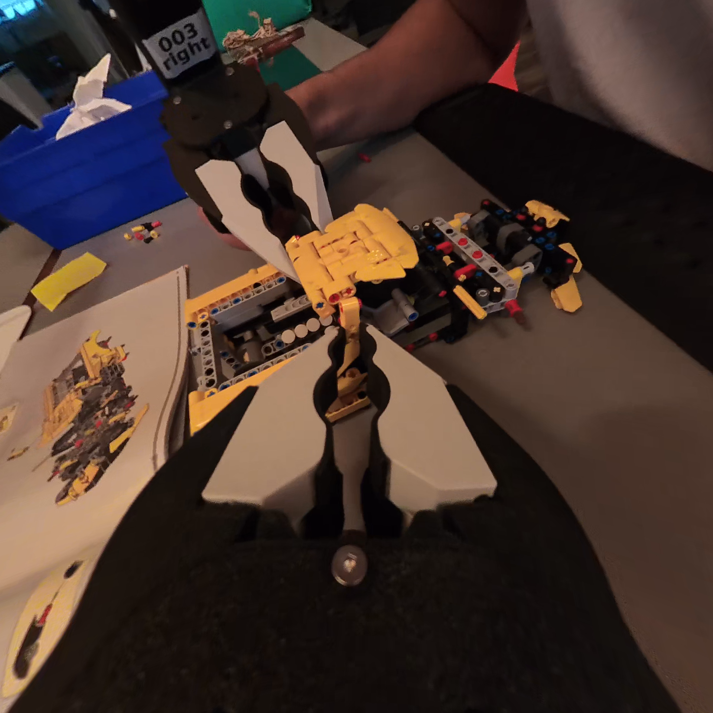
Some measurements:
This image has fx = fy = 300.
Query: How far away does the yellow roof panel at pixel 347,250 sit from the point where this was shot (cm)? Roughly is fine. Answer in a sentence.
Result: From the lens, the yellow roof panel at pixel 347,250 is about 16 cm away.
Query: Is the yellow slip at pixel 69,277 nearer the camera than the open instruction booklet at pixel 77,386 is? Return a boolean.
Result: False
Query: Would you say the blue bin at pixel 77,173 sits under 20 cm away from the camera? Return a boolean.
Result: False
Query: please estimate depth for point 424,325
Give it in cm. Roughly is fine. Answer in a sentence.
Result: The scene depth at point 424,325 is 18 cm.
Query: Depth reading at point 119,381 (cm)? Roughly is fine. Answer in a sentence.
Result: The scene depth at point 119,381 is 24 cm.
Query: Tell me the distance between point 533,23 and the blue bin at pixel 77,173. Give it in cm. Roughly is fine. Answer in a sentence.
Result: The distance separating point 533,23 and the blue bin at pixel 77,173 is roughly 50 cm.
